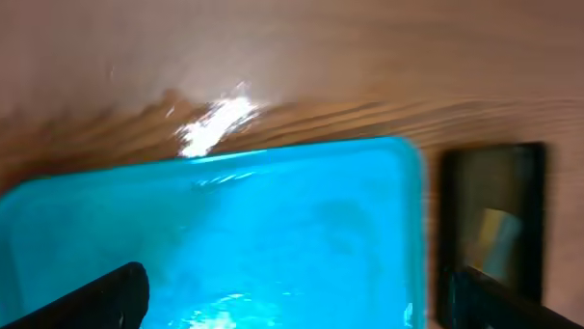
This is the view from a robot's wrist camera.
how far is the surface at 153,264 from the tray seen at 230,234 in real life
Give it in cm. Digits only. 7
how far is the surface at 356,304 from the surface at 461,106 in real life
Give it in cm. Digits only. 29
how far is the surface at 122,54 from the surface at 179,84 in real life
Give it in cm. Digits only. 5
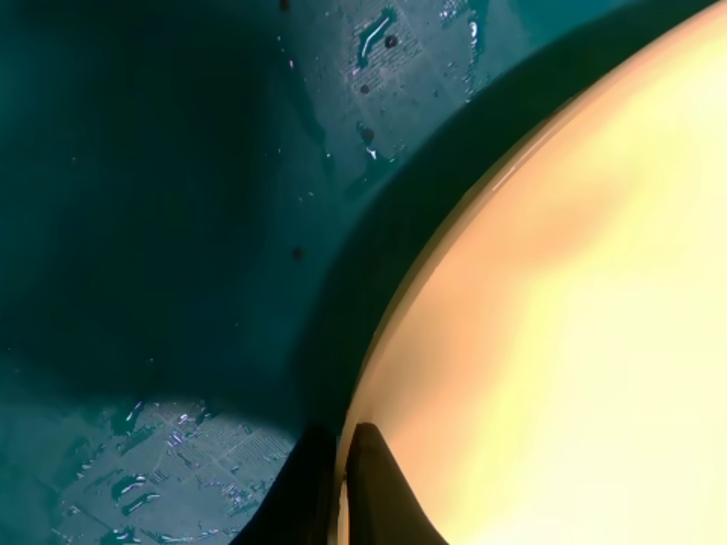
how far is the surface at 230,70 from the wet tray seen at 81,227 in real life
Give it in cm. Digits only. 3
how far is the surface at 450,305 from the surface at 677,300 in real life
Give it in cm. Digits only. 5
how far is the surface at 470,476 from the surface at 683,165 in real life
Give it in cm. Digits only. 8
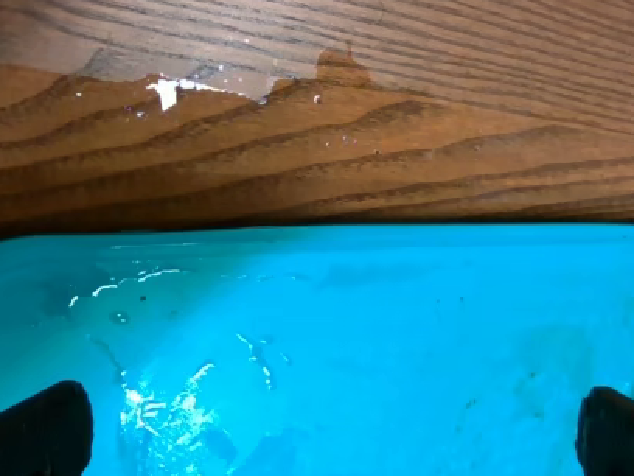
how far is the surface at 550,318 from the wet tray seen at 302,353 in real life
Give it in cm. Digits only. 15
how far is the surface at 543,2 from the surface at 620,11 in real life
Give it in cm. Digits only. 5
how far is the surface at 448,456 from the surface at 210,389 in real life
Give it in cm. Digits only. 15
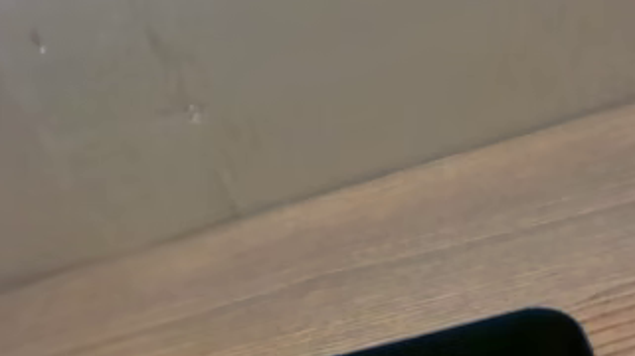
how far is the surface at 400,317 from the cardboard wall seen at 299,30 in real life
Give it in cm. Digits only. 28
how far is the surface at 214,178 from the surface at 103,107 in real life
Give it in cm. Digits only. 12
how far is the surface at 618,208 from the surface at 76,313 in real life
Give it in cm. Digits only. 48
